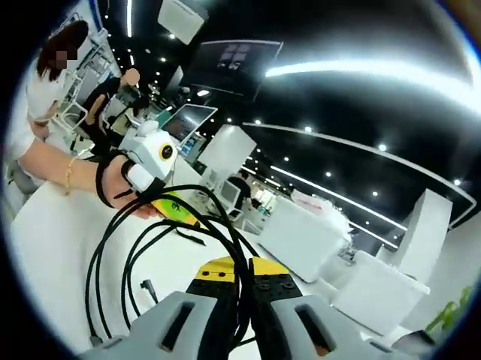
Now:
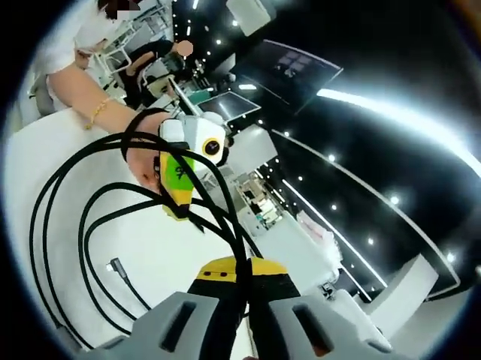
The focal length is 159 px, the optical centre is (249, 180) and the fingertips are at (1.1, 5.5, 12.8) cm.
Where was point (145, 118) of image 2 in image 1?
[108, 166]
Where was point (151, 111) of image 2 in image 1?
[110, 157]
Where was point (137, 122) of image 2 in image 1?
[103, 172]
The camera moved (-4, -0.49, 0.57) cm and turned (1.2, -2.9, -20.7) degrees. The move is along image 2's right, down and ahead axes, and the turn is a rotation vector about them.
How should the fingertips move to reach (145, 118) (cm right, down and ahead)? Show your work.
In image 1: (108, 166)
Lens distortion: too large to triangulate
Depth ≈ 17.2 cm
Right of the camera ≈ -14.3 cm
Down from the camera ≈ -8.5 cm
Offset = (right, down, depth) - fingertips = (-14.3, -8.5, 17.2) - (1.1, 5.5, 12.8) = (-15.4, -14.0, 4.4) cm
Between the fingers? no
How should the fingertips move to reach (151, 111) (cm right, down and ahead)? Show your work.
In image 1: (110, 157)
Lens distortion: too large to triangulate
Depth ≈ 17.7 cm
Right of the camera ≈ -13.8 cm
Down from the camera ≈ -9.8 cm
Offset = (right, down, depth) - fingertips = (-13.8, -9.8, 17.7) - (1.1, 5.5, 12.8) = (-14.9, -15.3, 4.9) cm
Between the fingers? no
